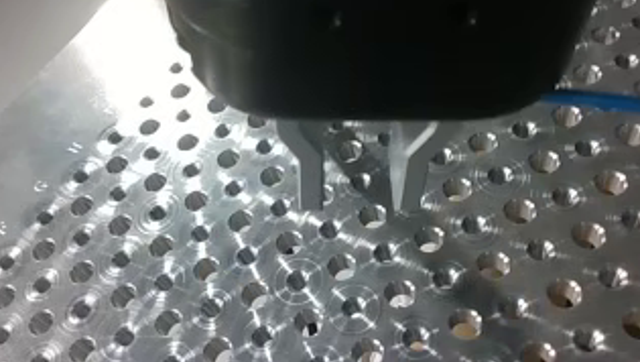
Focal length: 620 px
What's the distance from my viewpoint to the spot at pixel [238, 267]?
19.9 cm
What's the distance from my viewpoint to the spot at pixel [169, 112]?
24.4 cm
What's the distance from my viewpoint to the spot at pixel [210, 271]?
20.1 cm
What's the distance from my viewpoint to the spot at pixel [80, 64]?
27.3 cm
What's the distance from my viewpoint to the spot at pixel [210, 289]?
19.7 cm
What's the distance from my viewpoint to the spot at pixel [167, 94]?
25.1 cm
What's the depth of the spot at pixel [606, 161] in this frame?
19.2 cm
